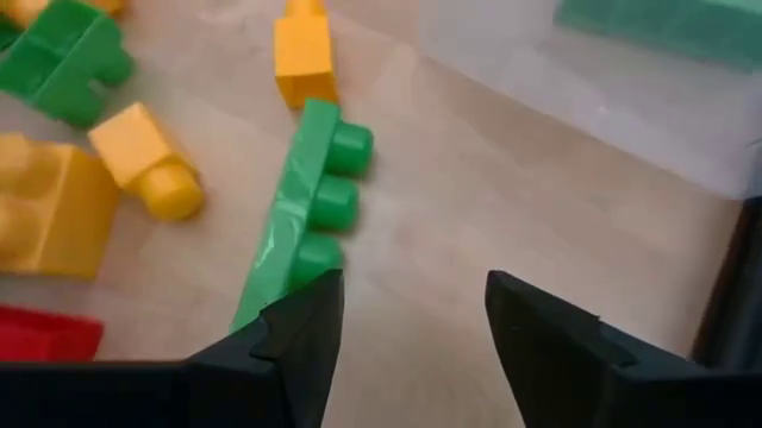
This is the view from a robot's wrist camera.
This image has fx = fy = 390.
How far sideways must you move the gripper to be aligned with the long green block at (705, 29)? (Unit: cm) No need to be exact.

Roughly 17 cm right for the long green block at (705, 29).

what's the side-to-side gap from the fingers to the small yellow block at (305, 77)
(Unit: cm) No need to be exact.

5 cm left, approximately.

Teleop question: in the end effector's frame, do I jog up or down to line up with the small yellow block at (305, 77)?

To aim directly at the small yellow block at (305, 77), the end effector must shift, in its own frame, up.

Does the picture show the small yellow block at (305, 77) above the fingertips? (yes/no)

Yes.

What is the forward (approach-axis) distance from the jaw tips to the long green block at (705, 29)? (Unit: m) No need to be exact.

I'd say 0.14 m.

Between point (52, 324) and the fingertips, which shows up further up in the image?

In the image, the fingertips appear further up.

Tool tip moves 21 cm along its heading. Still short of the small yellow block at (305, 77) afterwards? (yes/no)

no

